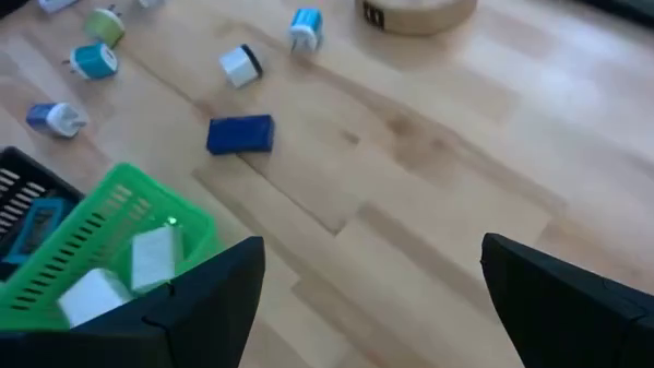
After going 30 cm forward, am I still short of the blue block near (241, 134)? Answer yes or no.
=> no
